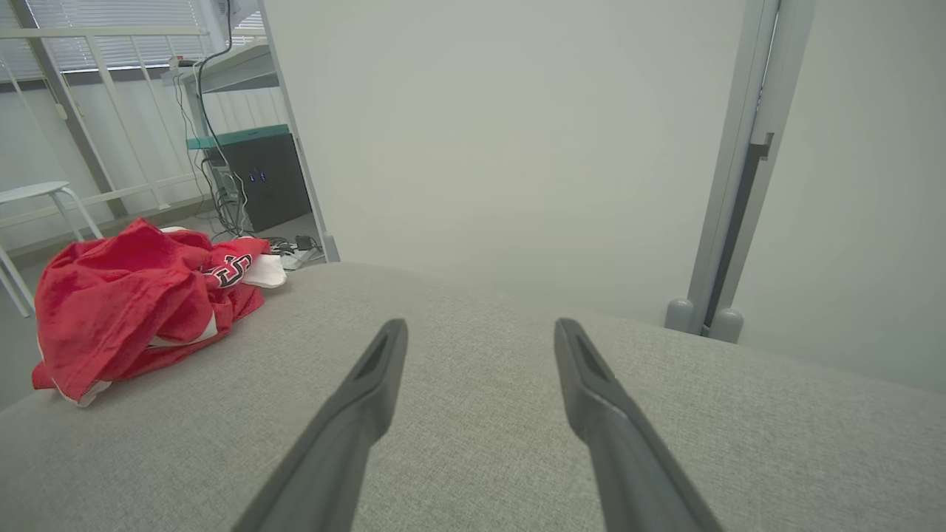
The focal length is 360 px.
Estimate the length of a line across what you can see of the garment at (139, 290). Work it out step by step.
Real size ≈ 14.0 cm
Edges: (114, 237), (174, 363)
Size in pixels = √((174 − 114)² + (363 − 237)²) = 140 px
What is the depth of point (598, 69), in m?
0.544
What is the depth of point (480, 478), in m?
0.212
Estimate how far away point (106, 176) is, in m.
2.221
